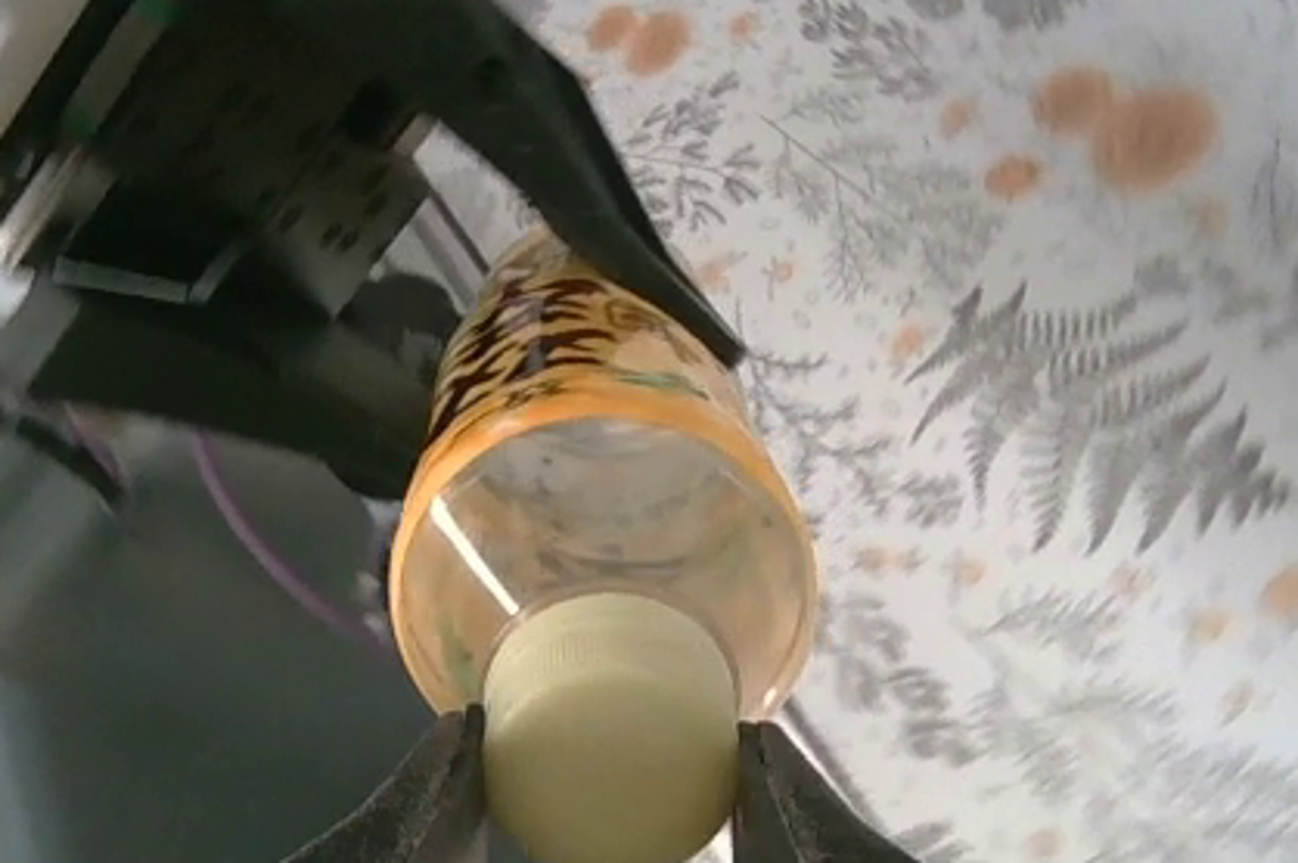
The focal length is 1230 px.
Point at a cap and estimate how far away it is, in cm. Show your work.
Position in the image: (610, 693)
Edges: (485, 737), (737, 737)
Size in the image = 737 - 485 = 252 px
Physical size ≈ 2.9 cm
Depth = focal length · physical size / size in the image = 1230 · 2.9 / 252 = 14.2 cm
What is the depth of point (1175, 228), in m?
0.467
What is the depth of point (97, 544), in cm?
83.8
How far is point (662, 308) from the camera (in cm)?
24.3
